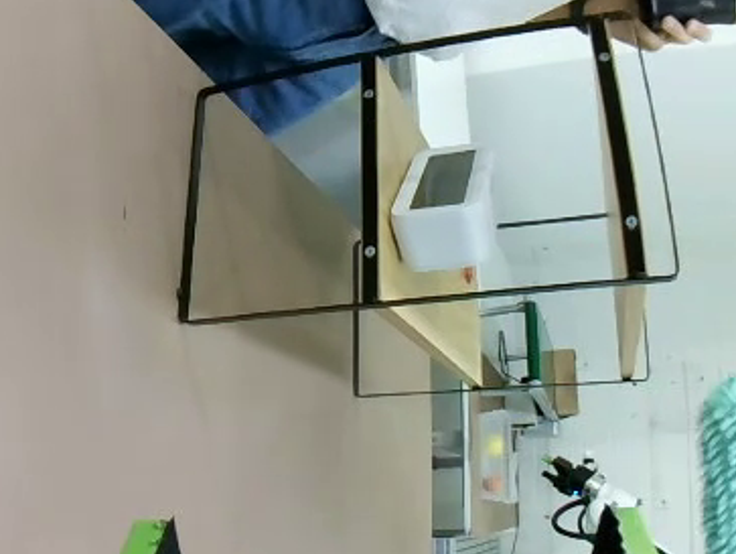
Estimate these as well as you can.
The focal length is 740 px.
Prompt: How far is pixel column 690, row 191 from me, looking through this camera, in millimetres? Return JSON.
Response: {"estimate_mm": 3129}

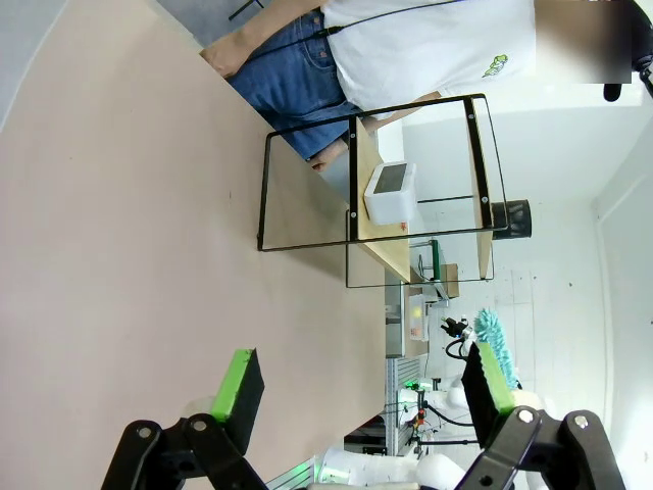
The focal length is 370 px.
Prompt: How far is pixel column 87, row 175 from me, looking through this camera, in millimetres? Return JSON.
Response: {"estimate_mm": 285}

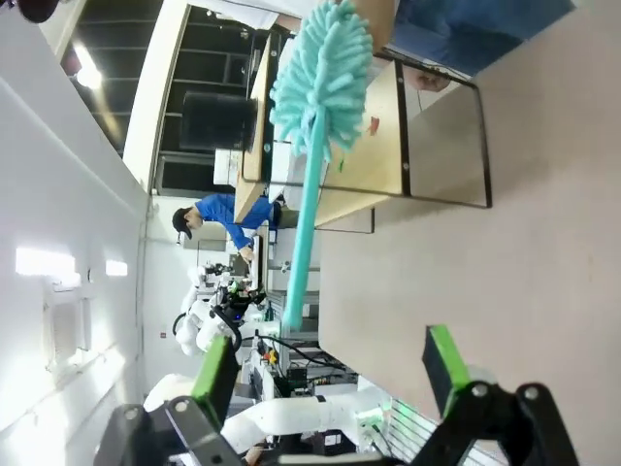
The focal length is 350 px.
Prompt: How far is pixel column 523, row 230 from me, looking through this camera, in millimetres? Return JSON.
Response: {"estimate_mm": 409}

